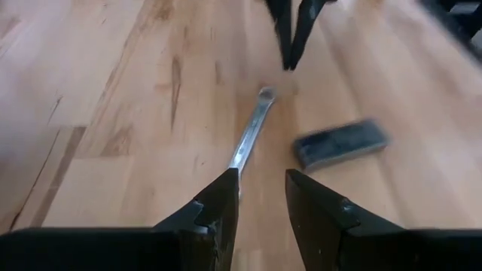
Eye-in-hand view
Question: In 3D, how far are the fingertips from the slim silver wrench?
Answer: 0.122 m.

